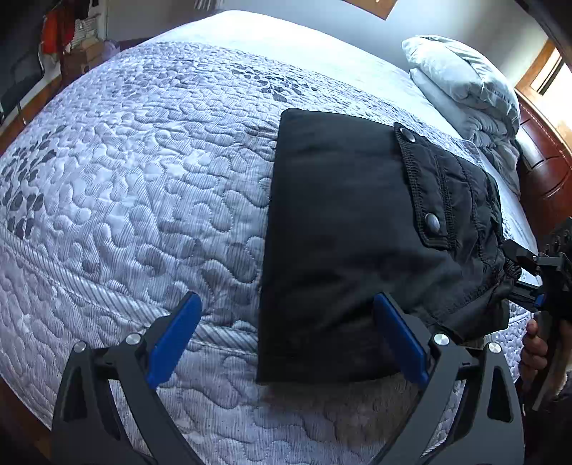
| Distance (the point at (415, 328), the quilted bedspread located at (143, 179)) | 228 mm. |
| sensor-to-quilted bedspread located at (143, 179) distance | 167 mm. |
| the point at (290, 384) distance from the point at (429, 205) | 173 mm. |
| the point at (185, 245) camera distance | 155 mm. |
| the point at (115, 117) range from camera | 192 mm. |
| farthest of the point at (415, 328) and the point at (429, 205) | The point at (429, 205). |
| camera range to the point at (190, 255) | 154 mm. |
